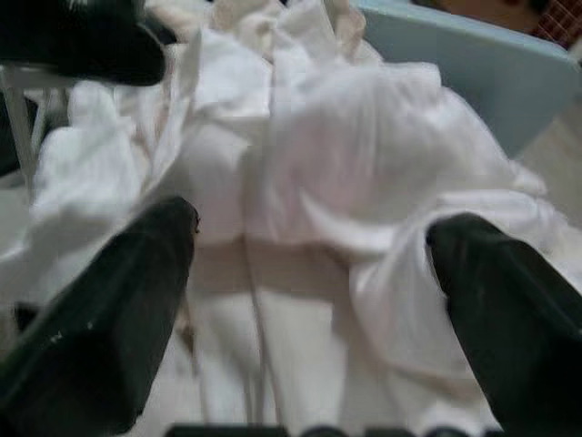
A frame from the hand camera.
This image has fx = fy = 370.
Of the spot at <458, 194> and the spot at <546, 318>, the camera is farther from the spot at <458, 194>.
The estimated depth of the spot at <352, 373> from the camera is 0.129 meters.
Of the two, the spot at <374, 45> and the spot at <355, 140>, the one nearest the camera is the spot at <355, 140>.
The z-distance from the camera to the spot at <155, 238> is 0.075 meters.
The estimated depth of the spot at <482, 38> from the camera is 0.293 meters.
